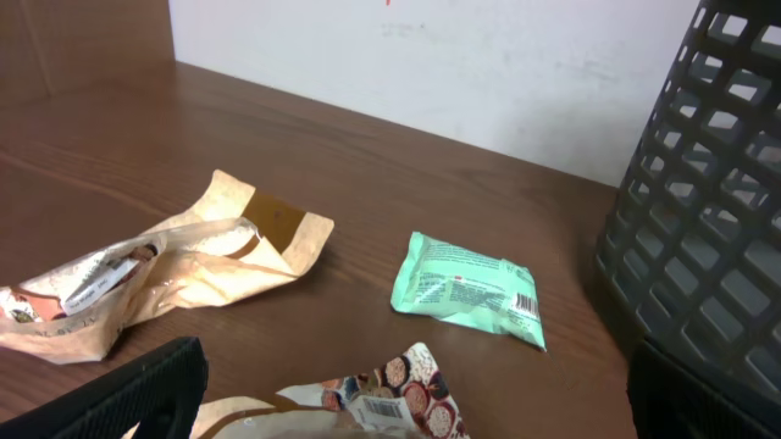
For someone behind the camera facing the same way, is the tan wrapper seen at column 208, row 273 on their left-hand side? yes
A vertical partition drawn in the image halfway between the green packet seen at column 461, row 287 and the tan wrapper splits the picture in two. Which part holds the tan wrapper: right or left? left
